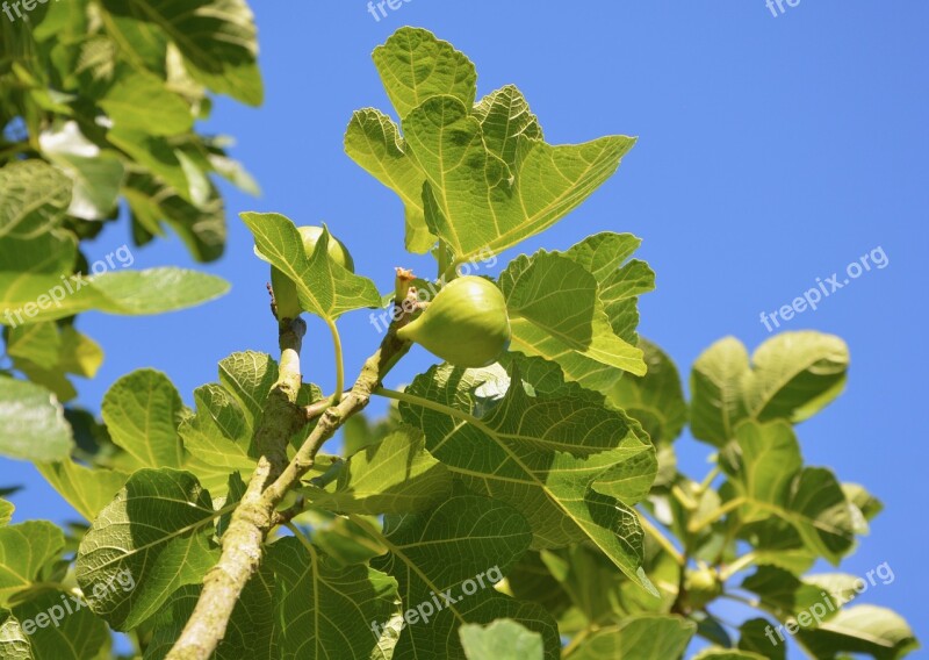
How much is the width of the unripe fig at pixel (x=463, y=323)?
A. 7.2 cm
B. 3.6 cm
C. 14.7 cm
B.
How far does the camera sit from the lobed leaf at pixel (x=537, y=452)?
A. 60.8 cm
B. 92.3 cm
A.
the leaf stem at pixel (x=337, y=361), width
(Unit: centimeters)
0.3 cm.
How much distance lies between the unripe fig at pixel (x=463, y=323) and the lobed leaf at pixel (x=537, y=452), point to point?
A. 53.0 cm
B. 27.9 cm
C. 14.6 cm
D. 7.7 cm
D.
